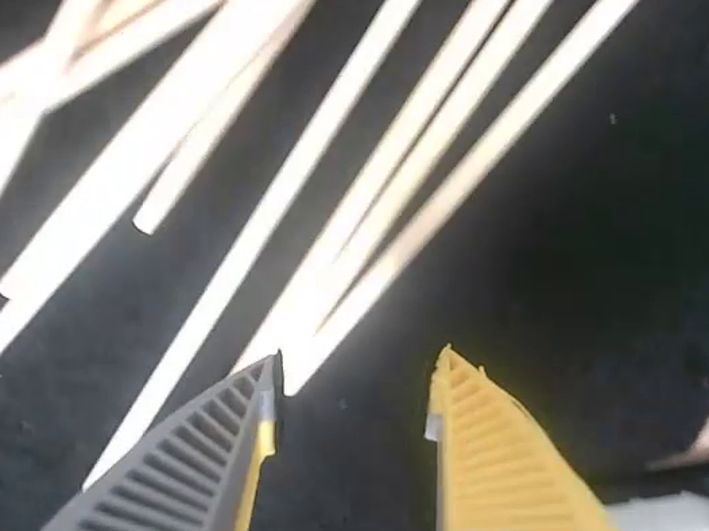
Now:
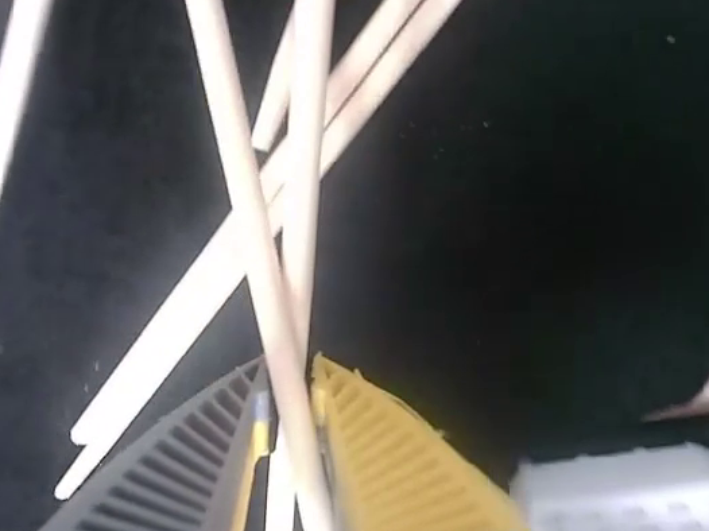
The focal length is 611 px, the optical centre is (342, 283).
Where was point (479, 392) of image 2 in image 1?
hidden
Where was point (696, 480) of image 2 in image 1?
[692, 530]
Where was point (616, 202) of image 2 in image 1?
[586, 262]
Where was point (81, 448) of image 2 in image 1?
hidden
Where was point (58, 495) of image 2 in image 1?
out of view
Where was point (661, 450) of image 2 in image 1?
[658, 500]
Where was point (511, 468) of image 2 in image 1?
hidden
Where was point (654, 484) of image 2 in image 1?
out of view
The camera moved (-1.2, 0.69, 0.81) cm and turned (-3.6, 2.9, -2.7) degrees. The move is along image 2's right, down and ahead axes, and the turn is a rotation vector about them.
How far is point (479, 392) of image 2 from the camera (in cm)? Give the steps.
Same point in image 1: hidden, so can't triangulate
Estimated depth: about 16.5 cm
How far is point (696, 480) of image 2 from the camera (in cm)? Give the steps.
Same point in image 1: (692, 530)
Lens distortion: small
Without the rotation = (692, 530) rotated by (3.6, -2.9, 2.7) degrees = (634, 495)
Disparity in x = 634 - 696 = -62 px
Pixels from centre = 634 - 342 = 292 px
Depth = (focal length * move right - pixels from centre * move ahead) / disparity = (611 * (-1.2) - 292 * 0.81) / (-62) = (-733.2 - 236.52) / (-62) = -969.72 / (-62) = 15.6 cm
